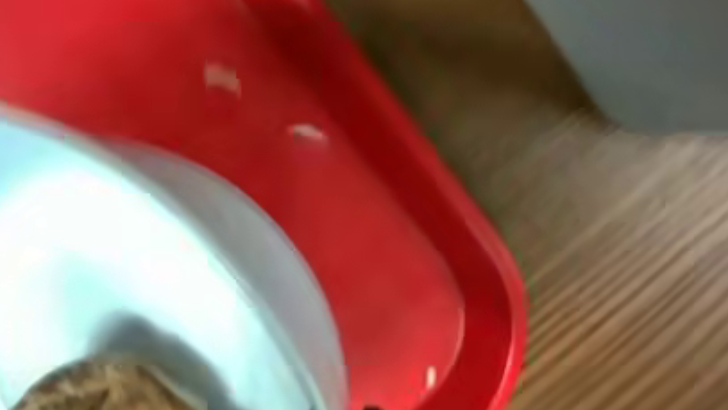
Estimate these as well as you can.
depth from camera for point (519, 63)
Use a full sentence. The estimated depth of point (519, 63) from the camera is 6.7 in.
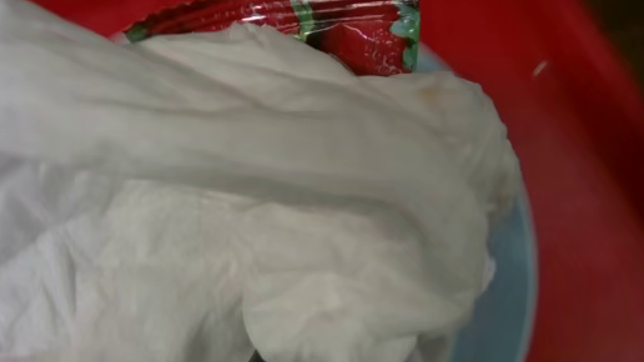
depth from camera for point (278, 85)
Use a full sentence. The estimated depth of point (278, 85) from the camera is 6.2 in.
